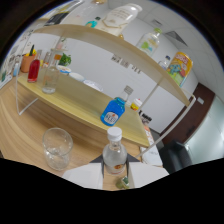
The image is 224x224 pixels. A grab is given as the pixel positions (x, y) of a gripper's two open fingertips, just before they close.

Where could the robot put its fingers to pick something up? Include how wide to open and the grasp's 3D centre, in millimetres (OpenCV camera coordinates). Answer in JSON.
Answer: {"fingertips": [[37, 144], [75, 150]], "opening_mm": 87, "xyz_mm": [-113, 73, 139]}

